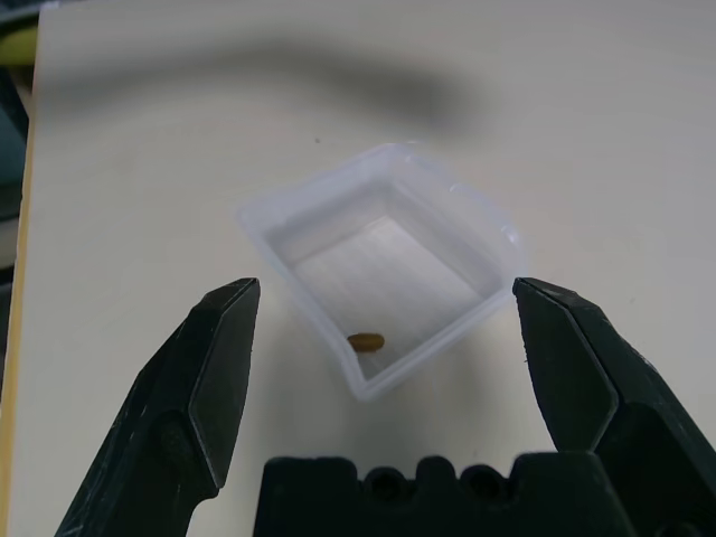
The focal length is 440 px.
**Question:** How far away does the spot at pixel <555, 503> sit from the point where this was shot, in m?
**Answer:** Estimated at 0.055m.

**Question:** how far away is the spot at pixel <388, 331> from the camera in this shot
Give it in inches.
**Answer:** Estimated at 8.1in.

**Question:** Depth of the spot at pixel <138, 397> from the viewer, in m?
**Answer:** It's roughly 0.077m from the lens.

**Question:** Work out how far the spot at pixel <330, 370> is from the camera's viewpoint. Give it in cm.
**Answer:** Its depth is about 19.5cm.

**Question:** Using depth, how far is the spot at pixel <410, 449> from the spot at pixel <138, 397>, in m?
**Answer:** 0.123m

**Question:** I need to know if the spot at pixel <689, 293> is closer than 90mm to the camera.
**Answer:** No

